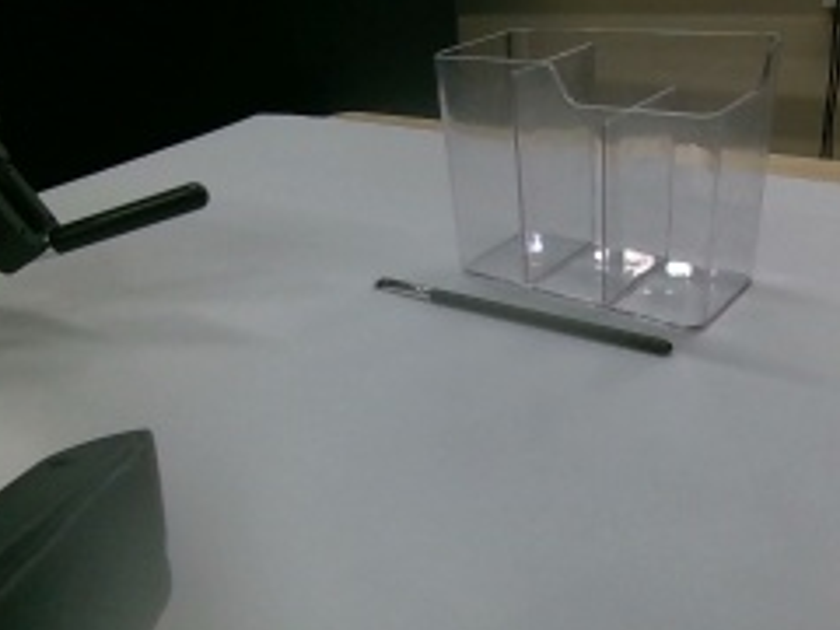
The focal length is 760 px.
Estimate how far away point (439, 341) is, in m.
0.321
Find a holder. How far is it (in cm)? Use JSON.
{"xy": [607, 120], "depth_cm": 28.0}
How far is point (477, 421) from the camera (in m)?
0.272
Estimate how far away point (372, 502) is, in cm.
24.2
